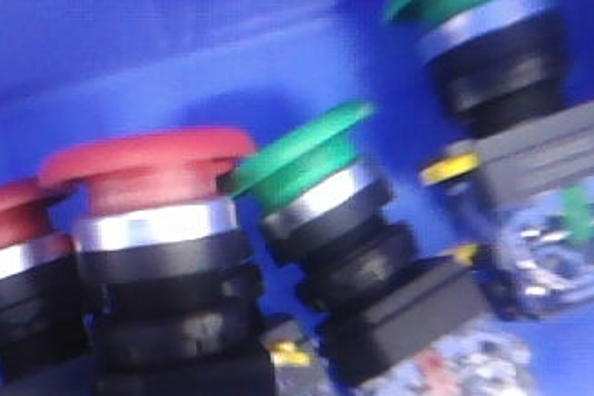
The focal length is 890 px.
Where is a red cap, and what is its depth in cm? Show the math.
Location: (160, 169)
Edge pixels: (47, 186), (248, 156)
Size in pixels = sqrt((248 - 47)^2 + (186 - 156)^2) = 203 px
Real size ≈ 3.3 cm
Depth = focal length * real size / size in pixels = 890 * 3.3 / 203 = 14.5 cm
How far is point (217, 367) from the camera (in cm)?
14.4
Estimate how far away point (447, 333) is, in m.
0.171
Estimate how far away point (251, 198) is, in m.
0.182
